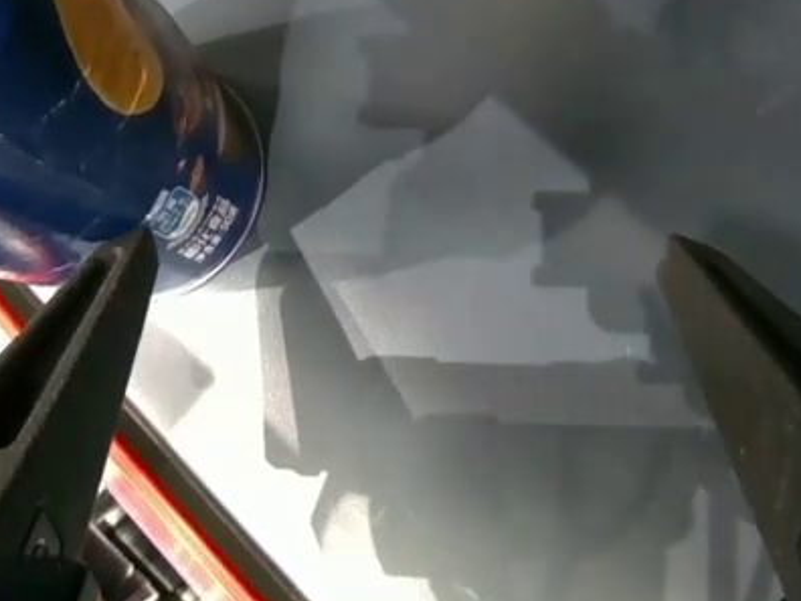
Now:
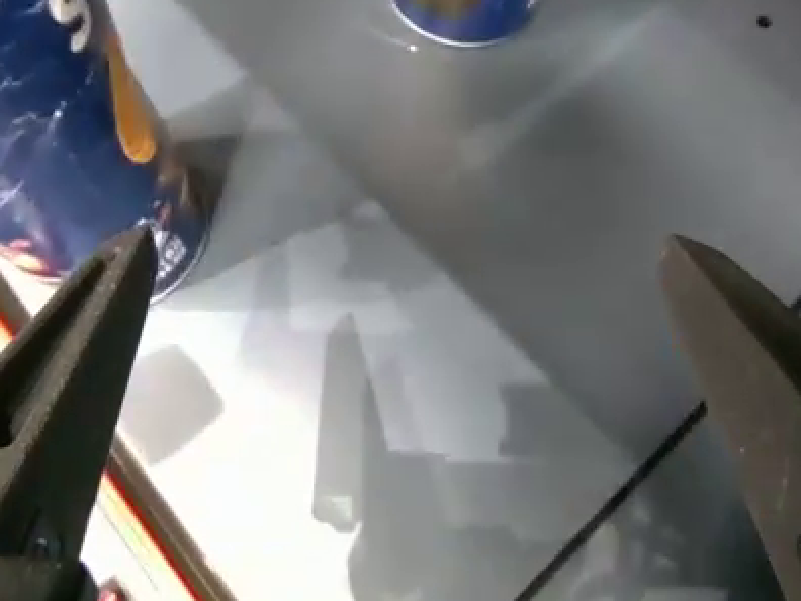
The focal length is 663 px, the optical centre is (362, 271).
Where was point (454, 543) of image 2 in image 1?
[652, 570]
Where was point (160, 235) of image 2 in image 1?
[196, 206]
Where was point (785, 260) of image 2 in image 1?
out of view
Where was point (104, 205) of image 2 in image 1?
[96, 190]
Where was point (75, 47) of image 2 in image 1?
out of view
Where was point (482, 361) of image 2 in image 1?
[668, 315]
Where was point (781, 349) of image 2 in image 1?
on the gripper
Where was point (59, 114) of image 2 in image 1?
out of view
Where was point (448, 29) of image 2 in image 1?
out of view
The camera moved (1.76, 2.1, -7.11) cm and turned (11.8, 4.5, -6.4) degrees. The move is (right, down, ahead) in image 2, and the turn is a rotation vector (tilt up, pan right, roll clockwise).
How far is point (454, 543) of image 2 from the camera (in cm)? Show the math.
Same point in image 1: (652, 570)
Lens distortion: small
With the camera's turn undone = (652, 570) rotated by (-11.8, -4.5, 6.4) degrees = (579, 773)
Parallax in y = 773 - 543 = 230 px
Pixels from centre = 773 - 271 = 502 px
Depth = (focal length × move down - pixels from centre × move ahead) / parallax = (663 × 2.1 - 502 × (-7.11)) / 230 = (1392.3 - (-3569.22)) / 230 = 4961.52 / 230 = 21.6 cm
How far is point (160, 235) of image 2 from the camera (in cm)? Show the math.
Same point in image 1: (196, 206)
Lens distortion: small
With the camera's turn undone = (196, 206) rotated by (-11.8, -4.5, 6.4) degrees = (141, 321)
Parallax in y = 321 - 235 = 86 px
Pixels from centre = 321 - 271 = 50 px
Depth = (focal length × move down - pixels from centre × move ahead) / parallax = (663 × 2.1 - 50 × (-7.11)) / 86 = (1392.3 - (-355.5)) / 86 = 1747.8 / 86 = 20.3 cm
